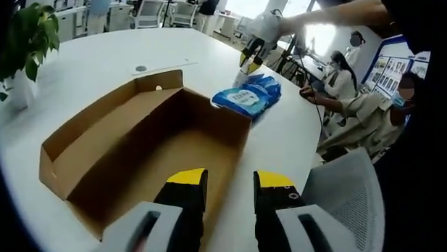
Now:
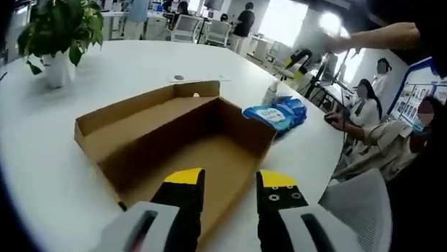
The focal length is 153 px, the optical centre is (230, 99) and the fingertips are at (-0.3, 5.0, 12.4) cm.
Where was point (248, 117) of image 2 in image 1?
[218, 105]
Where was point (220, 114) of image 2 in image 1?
[188, 106]
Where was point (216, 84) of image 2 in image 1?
[178, 74]
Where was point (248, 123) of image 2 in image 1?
[220, 113]
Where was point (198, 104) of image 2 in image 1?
[162, 99]
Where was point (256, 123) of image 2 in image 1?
[229, 113]
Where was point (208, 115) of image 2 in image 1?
[175, 109]
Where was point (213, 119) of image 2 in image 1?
[181, 112]
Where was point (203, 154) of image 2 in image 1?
[178, 153]
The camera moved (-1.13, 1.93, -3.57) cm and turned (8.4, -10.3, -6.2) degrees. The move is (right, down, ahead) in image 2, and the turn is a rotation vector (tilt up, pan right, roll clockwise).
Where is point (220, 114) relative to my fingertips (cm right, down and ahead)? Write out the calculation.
Same point in image 1: (188, 106)
Lens distortion: small
Without the rotation = (188, 106) rotated by (-8.4, 10.3, 6.2) degrees = (214, 125)
Disparity in y = 125 - 114 = 11 px
Pixels from centre = 125 - 99 = 26 px
Depth = (focal length * move down - pixels from centre * move ahead) / disparity = (153 * 1.93 - 26 * (-3.57)) / 11 = (295.29 - (-92.82)) / 11 = 388.11 / 11 = 35.3 cm
Right of the camera = (x - centre x) * depth / focal length = (220 - 230) * 35.3 / 153 = -2.3 cm
Down from the camera = (y - centre y) * depth / focal length = (114 - 99) * 35.3 / 153 = 3.5 cm
Offset = (right, down, depth) - fingertips = (-2.3, 3.5, 35.3) - (-0.3, 5.0, 12.4) = (-2.0, -1.5, 22.9) cm
Between the fingers? no
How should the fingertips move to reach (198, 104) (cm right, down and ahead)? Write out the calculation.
Same point in image 1: (162, 99)
Lens distortion: small
Without the rotation = (162, 99) rotated by (-8.4, 10.3, 6.2) degrees = (192, 115)
Disparity in y = 115 - 104 = 11 px
Pixels from centre = 115 - 99 = 16 px
Depth = (focal length * move down - pixels from centre * move ahead) / disparity = (153 * 1.93 - 16 * (-3.57)) / 11 = (295.29 - (-57.12)) / 11 = 352.41 / 11 = 32.0 cm
Right of the camera ≈ -6.9 cm
Down from the camera ≈ 0.9 cm
Offset = (right, down, depth) - fingertips = (-6.9, 0.9, 32.0) - (-0.3, 5.0, 12.4) = (-6.6, -4.1, 19.6) cm
Between the fingers? no
